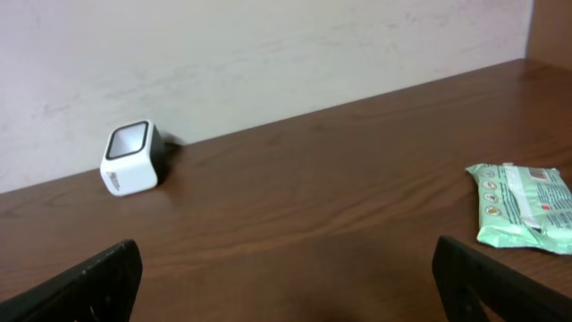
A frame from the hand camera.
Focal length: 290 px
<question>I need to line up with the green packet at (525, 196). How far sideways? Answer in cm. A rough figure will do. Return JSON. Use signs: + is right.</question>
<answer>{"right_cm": 23}</answer>
